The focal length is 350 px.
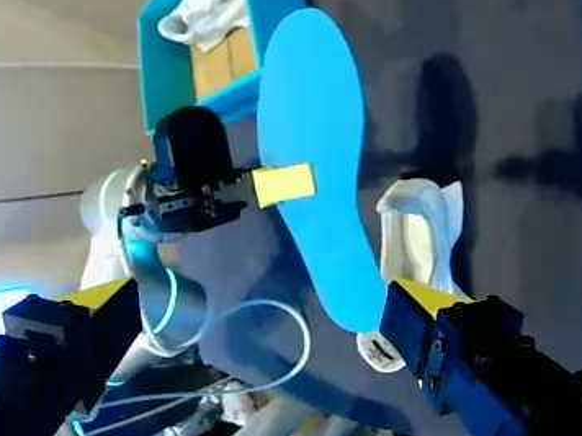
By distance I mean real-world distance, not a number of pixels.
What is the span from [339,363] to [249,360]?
11.41 inches

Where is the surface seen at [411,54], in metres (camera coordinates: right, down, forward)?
(0.168, -0.214, 0.408)

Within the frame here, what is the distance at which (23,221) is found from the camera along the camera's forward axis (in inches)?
54.64

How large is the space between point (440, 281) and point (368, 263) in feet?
0.56

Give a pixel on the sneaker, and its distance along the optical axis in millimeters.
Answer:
(425,216), 358 millimeters

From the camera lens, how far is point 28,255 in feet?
4.71

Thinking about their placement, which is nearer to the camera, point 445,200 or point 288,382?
point 445,200

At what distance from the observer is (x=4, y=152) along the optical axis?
1.24 meters

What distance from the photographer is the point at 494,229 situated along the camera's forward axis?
387mm

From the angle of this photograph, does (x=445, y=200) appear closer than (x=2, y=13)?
Yes

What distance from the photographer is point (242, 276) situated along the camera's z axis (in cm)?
76.1

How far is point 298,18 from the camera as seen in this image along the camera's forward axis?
0.22 meters

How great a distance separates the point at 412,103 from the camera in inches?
16.77

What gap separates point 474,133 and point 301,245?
277 millimetres

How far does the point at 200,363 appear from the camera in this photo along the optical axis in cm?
228.8

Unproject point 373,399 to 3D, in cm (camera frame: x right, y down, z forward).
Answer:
(15.6, 34.4, 56.9)

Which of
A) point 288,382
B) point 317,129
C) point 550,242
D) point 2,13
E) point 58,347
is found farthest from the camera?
point 2,13

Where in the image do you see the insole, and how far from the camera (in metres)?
(316, 100), 0.221 metres

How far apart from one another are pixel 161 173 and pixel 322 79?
17.0cm
